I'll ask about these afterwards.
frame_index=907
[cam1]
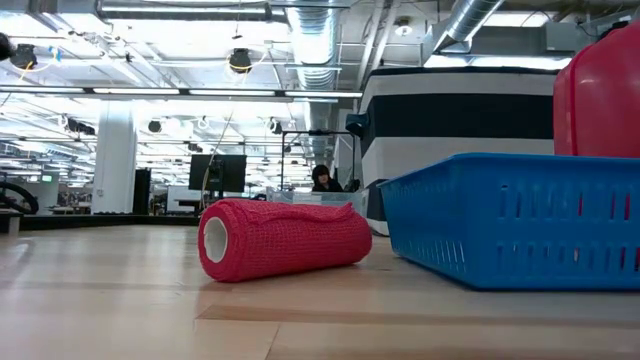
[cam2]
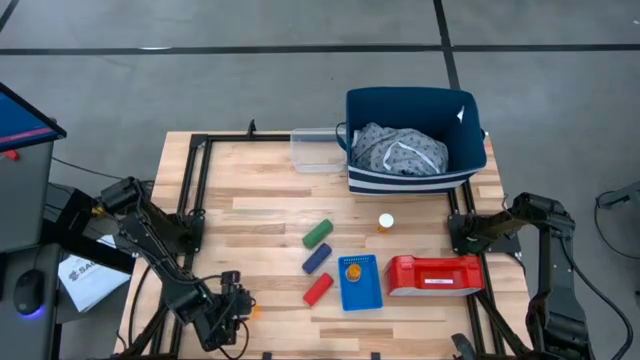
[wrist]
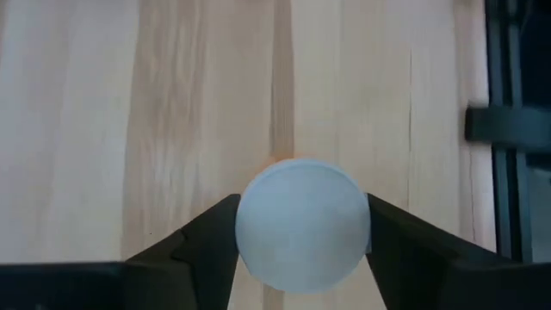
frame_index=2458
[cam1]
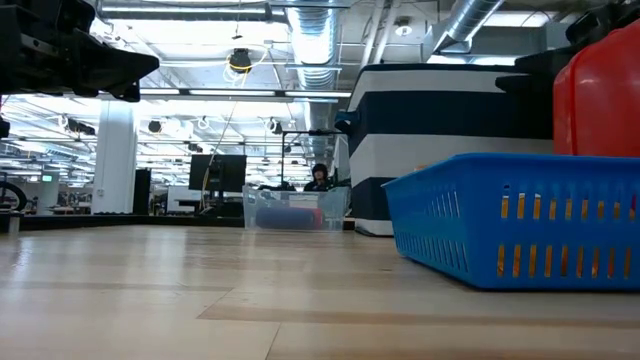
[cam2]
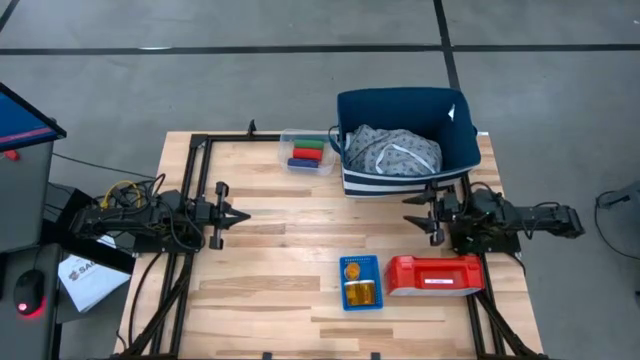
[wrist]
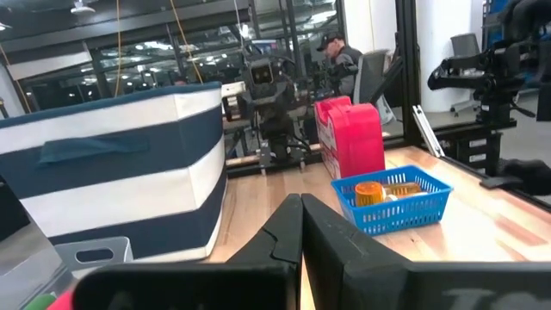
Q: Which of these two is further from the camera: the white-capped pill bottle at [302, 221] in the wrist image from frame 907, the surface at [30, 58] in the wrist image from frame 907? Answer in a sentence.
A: I'd go with the surface at [30, 58] in the wrist image from frame 907.
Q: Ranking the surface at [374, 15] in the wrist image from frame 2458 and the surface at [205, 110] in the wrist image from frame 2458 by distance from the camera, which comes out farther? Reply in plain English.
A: Looks like the surface at [374, 15] in the wrist image from frame 2458.
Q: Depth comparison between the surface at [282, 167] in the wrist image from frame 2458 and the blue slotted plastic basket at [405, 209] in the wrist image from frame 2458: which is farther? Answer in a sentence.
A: The farther one is the surface at [282, 167] in the wrist image from frame 2458.
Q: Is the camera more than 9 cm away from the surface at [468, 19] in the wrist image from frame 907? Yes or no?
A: yes
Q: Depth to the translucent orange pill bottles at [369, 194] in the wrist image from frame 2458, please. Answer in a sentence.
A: It's roughly 40.7 cm from the lens.
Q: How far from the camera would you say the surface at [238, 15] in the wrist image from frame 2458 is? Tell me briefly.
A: Roughly 370.6 cm from the viewpoint.
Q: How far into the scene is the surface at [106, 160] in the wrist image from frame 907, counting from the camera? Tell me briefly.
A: Around 17.2 cm.
